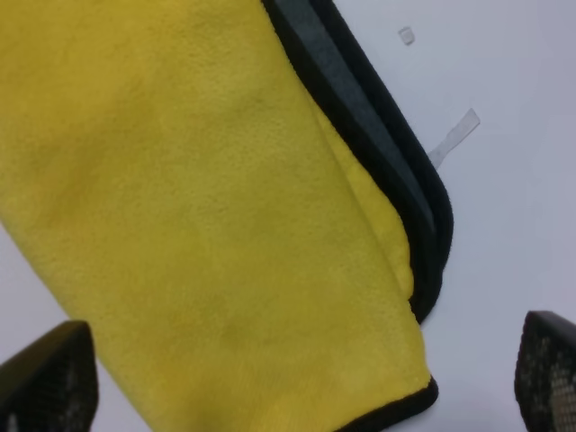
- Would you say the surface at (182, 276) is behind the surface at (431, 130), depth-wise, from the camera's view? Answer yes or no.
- no
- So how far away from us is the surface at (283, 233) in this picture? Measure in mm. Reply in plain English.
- Somewhere near 209 millimeters.
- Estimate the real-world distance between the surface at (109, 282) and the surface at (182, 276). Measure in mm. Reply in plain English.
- About 25 millimeters.
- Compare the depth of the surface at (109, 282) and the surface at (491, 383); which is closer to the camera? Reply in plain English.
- The surface at (109, 282).
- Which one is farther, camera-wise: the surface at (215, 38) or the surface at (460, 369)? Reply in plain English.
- The more distant is the surface at (460, 369).
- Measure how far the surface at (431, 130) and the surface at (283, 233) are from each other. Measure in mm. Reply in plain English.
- 90 millimeters or so.
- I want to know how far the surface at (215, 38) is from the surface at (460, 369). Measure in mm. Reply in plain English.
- Looks like 183 millimeters.
